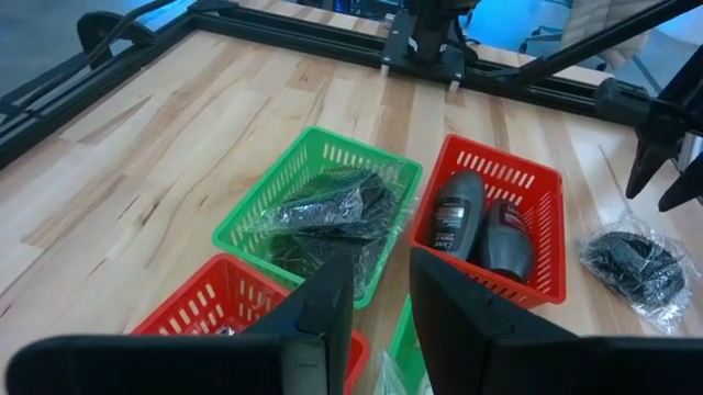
How far apart sideways are the gripper tips and the red basket @ (521, 181), and in what direction, in meters? Roughly is fine.
=> 0.15 metres right
Approach-axis distance from fingertips to the dark bottle @ (459, 202), please. In meters, please. Roughly is fine.
=> 0.19 metres
How much more must the gripper move forward for its fingers to be level with the red basket @ (521, 181), in meters? Roughly is fine.
=> 0.24 metres
Does the dark bottle @ (459, 202) appear on the left or right relative to the tool tip?
=> right
